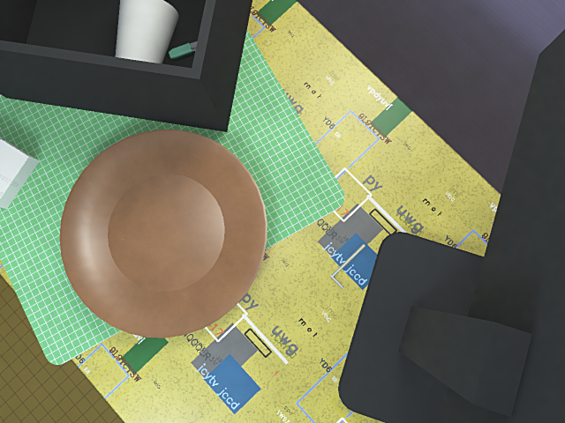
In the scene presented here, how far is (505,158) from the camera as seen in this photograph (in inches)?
44.97

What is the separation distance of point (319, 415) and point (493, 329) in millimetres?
325

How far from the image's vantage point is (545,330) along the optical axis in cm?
32.1

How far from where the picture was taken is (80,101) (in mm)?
632

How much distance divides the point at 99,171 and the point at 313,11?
3.053 ft

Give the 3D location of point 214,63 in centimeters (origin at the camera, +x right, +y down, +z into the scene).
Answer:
(-7.1, -15.5, 53.0)

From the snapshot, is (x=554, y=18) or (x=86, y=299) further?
(x=554, y=18)

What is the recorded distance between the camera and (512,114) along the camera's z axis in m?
0.99

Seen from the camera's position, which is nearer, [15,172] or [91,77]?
[91,77]

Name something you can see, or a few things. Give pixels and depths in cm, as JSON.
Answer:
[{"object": "plug", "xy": [183, 51], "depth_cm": 65.6}, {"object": "hex key", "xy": [343, 264], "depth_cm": 62.0}, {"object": "plate", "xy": [163, 233], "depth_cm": 63.5}, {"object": "cup", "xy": [145, 29], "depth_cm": 60.6}]

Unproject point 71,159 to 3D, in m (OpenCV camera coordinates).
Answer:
(-0.273, -0.067, 0.658)

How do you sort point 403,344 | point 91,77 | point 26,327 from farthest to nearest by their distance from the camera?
point 26,327 > point 403,344 > point 91,77

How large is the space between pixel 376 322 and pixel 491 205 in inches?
7.95

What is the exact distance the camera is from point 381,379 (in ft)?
1.94

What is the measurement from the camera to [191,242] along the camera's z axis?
0.63 m

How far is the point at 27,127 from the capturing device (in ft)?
2.19

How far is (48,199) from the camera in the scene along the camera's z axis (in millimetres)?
652

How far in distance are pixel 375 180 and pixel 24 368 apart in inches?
52.83
